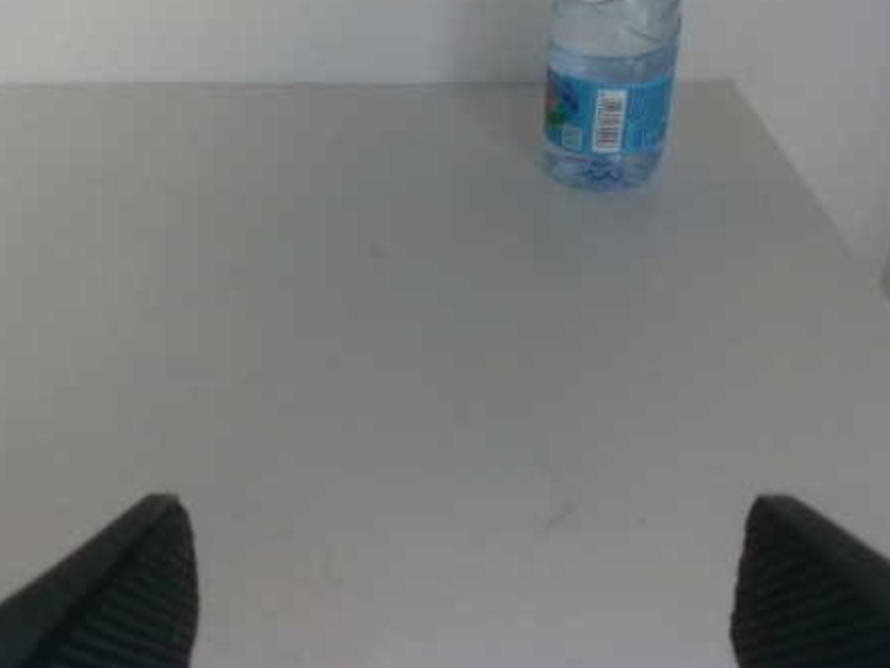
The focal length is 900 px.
The forward offset of the bottle at <615, 15> from the gripper's fingertips along the tool axis is 35.1 cm.
In the wrist camera image, pointing straight at the bottle at <615, 15> requires the gripper to move up.
Laterally, the bottle at <615, 15> lies away from the gripper tips by 8.3 cm to the right.
